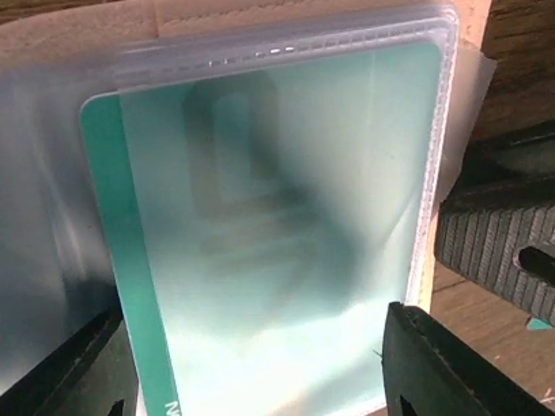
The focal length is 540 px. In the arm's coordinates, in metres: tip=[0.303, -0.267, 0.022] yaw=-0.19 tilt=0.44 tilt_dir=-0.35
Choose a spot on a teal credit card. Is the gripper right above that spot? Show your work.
Teal credit card: pixel (260, 193)
Where the gripper would land: (241, 305)
Error right in the picture ≈ 0.004 m
Error up in the picture ≈ 0.024 m
Picture right, in the arm's axes = (cos(yaw), sin(yaw)) = (cos(-0.19), sin(-0.19)) = (0.982, -0.189)
Picture up, in the arm's axes = (-sin(yaw), cos(yaw)) = (0.189, 0.982)
Move = error right * picture right + error up * picture up = 0.004 * (0.982, -0.189) + 0.024 * (0.189, 0.982) = (0.008, 0.023) m
New position = tip + move = (0.303, -0.267) + (0.008, 0.023) = (0.311, -0.244) m
Distance to move = sqrt(0.008^2 + 0.023^2) = 0.024 m
Lined up (within 0.02 m)? 0.024 >= 0.02, so no
